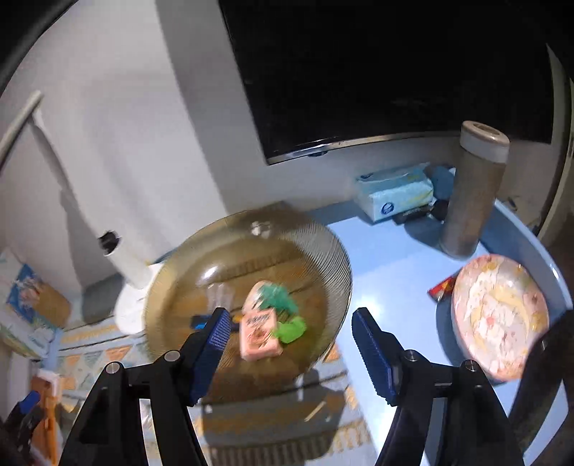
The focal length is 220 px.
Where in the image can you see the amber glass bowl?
(337,258)

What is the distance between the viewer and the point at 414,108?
0.679ft

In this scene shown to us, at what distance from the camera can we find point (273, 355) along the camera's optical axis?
23.7 centimetres

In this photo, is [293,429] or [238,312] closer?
[293,429]

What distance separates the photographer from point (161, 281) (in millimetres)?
289

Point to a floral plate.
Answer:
(499, 315)

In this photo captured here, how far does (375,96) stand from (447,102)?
0.130m

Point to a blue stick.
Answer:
[201,321]

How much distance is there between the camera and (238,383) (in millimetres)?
231

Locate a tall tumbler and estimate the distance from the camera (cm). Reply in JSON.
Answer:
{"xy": [474, 194], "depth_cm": 20.2}

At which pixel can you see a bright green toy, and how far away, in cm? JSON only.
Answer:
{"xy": [291, 330], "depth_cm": 24.7}

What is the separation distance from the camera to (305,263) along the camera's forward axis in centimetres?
33.4

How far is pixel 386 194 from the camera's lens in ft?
1.090

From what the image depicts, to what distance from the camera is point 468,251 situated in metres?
0.260

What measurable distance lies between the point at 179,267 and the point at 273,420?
255mm

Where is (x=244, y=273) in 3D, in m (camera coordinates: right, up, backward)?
(-0.072, -0.032, -0.350)

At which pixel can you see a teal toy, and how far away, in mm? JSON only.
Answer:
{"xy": [278, 299], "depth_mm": 277}

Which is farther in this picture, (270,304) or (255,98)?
(270,304)

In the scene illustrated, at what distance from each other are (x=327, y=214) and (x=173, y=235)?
0.303 m

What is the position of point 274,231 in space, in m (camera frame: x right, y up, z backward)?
(-0.023, 0.034, -0.346)

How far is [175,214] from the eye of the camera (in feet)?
1.206

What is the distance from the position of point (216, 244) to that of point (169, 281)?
0.098 m

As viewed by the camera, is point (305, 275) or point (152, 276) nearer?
point (305, 275)
